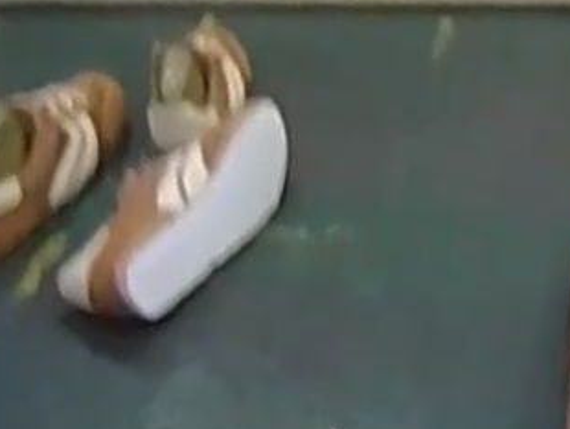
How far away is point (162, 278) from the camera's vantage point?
2.761ft

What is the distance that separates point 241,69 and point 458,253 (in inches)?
14.40

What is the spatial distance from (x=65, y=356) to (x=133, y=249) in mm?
91

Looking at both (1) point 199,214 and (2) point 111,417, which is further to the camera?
(1) point 199,214

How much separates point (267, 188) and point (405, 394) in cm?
25.2

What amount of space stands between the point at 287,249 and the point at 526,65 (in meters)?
0.36

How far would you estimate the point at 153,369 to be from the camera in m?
0.82

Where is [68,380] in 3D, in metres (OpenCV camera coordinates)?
(-0.151, 0.116, 0.819)

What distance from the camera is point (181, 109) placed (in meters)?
1.01

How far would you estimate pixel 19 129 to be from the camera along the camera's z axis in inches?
38.28

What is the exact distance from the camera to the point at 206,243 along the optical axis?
88.3cm

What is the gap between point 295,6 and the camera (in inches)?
53.38

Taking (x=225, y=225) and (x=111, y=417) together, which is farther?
(x=225, y=225)

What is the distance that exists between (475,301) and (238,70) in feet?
1.30

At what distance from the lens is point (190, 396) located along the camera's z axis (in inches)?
31.00

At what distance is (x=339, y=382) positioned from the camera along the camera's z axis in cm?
77.2

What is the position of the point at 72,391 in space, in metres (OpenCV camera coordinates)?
(-0.147, 0.122, 0.808)

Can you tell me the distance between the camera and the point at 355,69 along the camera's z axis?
1.37 m

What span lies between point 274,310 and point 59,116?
0.30 metres

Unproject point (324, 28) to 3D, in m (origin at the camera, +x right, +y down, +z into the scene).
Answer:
(0.048, -0.225, 1.367)
